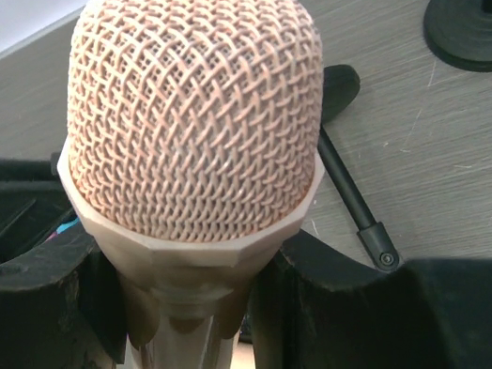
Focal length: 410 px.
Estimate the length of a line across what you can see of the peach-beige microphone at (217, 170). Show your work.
Real size ≈ 5.4 cm
Edges: (59, 170), (322, 170)
Size in the image = 322 − 59 = 263 px
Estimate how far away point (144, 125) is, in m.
0.07
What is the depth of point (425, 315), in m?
0.03
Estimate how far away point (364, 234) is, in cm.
33.2
